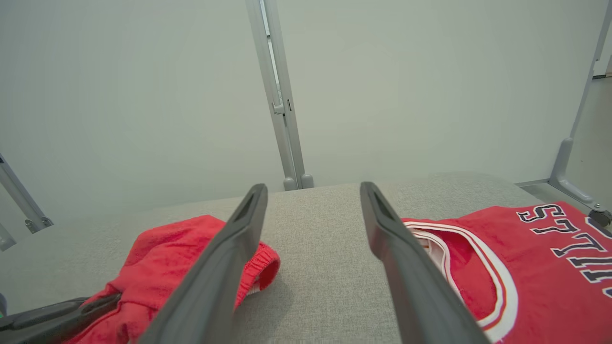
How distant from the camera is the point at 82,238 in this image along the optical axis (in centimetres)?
43.0

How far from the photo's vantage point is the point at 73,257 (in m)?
0.375

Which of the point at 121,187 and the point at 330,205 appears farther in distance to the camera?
the point at 121,187

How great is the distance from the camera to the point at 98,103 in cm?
68.3

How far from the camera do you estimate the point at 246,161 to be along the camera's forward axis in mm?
773

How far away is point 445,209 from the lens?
35.0 cm

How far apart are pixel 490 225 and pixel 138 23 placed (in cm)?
87.1

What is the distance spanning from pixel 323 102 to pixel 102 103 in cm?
66.5

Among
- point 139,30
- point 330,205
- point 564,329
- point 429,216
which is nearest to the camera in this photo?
point 564,329

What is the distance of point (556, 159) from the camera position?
2.552 ft

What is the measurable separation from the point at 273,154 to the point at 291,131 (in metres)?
0.096

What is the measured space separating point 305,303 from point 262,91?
593 millimetres

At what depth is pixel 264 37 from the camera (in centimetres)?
63.1

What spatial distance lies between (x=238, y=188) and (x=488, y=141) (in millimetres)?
844

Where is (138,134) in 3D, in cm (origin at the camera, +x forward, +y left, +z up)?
(72.6, 52.4, 11.8)

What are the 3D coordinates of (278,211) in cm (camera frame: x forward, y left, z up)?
(40.3, 4.7, -6.7)

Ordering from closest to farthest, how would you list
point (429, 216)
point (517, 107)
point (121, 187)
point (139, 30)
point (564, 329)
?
point (564, 329) < point (429, 216) < point (139, 30) < point (517, 107) < point (121, 187)

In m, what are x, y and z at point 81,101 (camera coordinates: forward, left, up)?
(0.678, 0.672, 0.214)

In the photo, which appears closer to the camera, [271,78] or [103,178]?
[271,78]

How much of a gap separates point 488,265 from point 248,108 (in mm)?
659

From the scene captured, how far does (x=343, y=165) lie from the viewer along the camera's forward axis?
792 mm

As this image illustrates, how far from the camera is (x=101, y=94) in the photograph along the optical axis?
67.3 cm

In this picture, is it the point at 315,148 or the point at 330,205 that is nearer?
the point at 330,205
